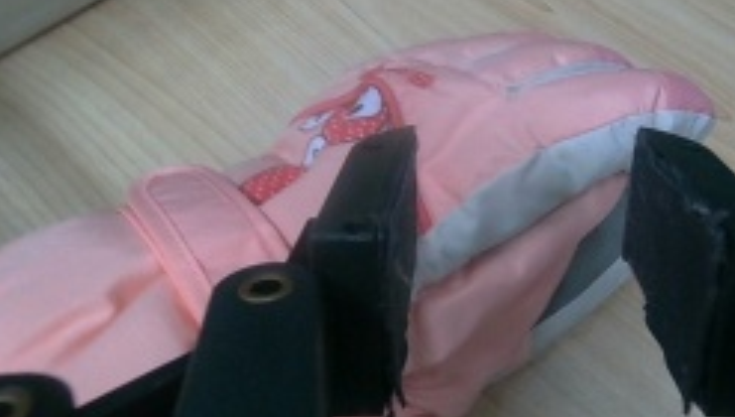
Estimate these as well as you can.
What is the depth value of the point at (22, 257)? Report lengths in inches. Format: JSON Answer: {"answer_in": 6.2}
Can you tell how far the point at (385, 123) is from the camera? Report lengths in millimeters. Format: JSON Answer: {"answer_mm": 169}
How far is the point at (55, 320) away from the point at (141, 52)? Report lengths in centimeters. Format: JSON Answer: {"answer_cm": 20.2}
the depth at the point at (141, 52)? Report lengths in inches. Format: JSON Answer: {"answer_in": 12.0}
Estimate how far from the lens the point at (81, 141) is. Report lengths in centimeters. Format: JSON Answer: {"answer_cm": 28.2}
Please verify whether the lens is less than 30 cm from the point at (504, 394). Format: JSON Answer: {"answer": true}
